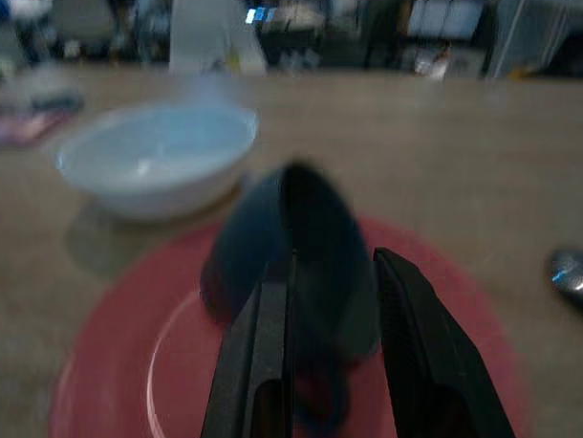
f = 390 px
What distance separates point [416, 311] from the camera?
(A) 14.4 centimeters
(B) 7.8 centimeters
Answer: B
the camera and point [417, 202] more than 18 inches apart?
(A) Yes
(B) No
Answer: B
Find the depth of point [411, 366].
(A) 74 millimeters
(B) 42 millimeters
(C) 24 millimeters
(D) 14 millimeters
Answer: A
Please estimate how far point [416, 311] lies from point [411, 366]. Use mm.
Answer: 11 millimeters
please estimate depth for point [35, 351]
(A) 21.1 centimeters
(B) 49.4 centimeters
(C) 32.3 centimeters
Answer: A
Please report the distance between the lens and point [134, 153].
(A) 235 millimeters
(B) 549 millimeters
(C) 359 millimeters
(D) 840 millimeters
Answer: C
